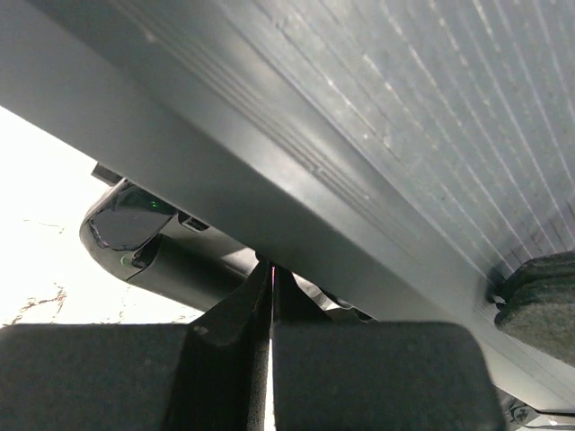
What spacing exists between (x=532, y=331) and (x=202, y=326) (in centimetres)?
7.0

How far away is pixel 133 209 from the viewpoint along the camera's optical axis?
0.102m

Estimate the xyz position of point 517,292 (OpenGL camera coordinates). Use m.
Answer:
(0.047, -0.015, -0.071)

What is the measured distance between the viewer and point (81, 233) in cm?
11.7

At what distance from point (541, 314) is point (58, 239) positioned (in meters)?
0.148

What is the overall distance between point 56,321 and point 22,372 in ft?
0.441

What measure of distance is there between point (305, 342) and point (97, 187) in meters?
0.120

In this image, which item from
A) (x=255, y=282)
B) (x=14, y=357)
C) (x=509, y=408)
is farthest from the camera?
(x=509, y=408)

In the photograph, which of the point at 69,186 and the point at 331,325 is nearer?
the point at 331,325

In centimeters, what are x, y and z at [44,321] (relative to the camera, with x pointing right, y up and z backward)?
(-9.9, -4.1, -14.0)

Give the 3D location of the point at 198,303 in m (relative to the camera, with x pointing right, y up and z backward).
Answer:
(-0.037, -0.034, -0.142)

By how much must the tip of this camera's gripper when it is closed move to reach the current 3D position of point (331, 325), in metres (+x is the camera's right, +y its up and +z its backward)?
(0.011, 0.008, 0.114)

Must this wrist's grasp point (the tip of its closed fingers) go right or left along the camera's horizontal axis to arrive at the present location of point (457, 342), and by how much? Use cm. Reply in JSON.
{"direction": "right", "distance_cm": 2.3}

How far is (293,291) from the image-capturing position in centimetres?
10.4

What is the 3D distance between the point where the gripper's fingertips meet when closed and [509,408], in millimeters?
414

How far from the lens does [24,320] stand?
0.449 feet

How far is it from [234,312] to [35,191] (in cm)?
8.6

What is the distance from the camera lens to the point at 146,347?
0.033 m

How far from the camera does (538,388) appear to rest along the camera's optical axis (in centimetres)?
12.0

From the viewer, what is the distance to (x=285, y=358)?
0.106 ft

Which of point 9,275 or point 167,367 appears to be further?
point 9,275

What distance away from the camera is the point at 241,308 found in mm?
91

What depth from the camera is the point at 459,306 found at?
0.071 m

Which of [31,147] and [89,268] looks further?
[89,268]

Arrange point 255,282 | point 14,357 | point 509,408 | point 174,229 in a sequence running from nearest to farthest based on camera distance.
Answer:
point 14,357 < point 255,282 < point 174,229 < point 509,408

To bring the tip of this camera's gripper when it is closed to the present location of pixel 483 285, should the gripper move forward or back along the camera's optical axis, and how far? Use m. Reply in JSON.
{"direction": "back", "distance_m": 0.078}

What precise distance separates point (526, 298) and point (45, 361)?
0.079 meters
